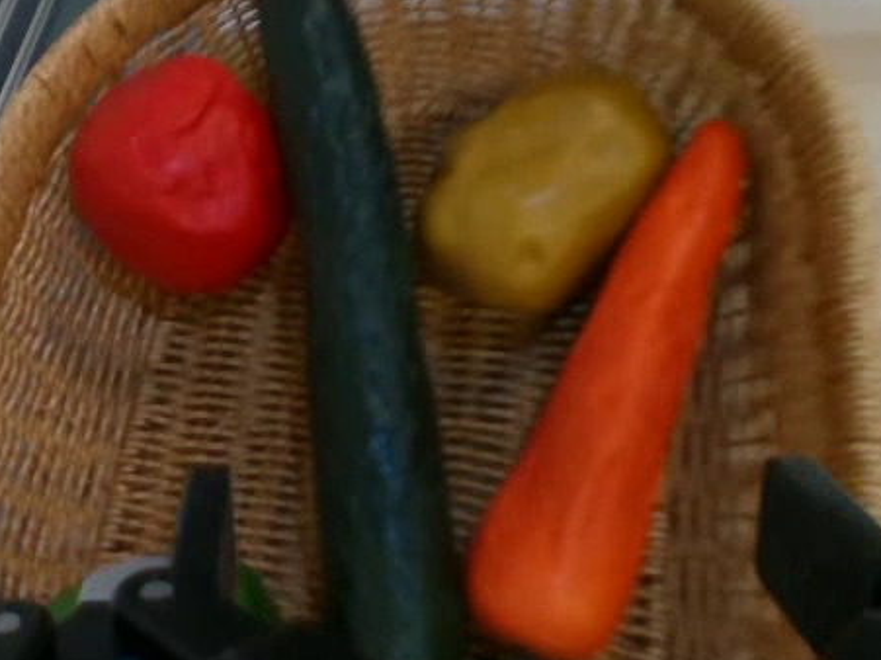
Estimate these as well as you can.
### What's the depth of the red vegetable located at (174, 172) in this frame (cm)?
approx. 36.6 centimeters

### Judging from the image, how far is the red vegetable located at (174, 172) from the basket located at (16, 412) (cm)?
approx. 9.2 centimeters

### I'd like to know the width of the red vegetable located at (174, 172). Use cm.
approx. 6.8 centimeters

### Tell me the distance between the camera and the potato located at (544, 190). Use cm.
approx. 34.9 centimeters

### For this image, determine the depth of the cucumber located at (346, 311). Use cm.
approx. 33.7 centimeters

